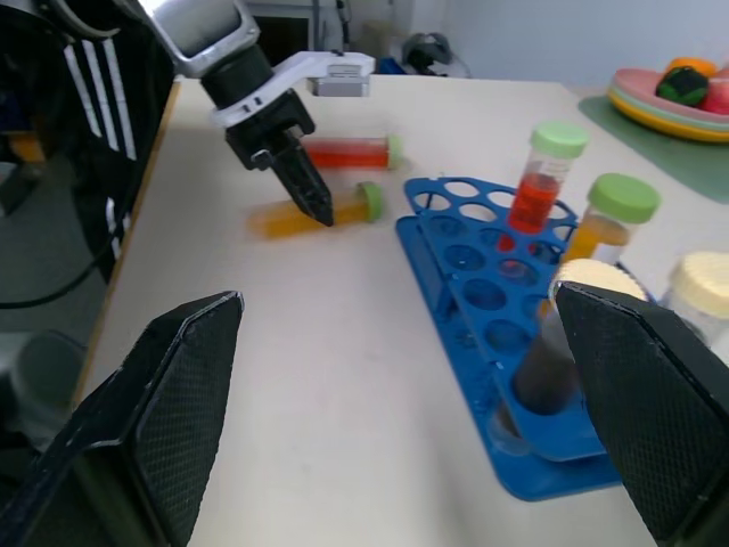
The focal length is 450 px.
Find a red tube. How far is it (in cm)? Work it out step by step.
Pixel: (347, 152)
Edges: (347, 139), (347, 169)
Apparent size = 169 - 139 = 30 px
Real size ≈ 3.0 cm
Depth = focal length * real size / apparent size = 450 * 3.0 / 30 = 45.0 cm
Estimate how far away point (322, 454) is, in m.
0.237
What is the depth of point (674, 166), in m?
0.550
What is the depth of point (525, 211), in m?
0.317
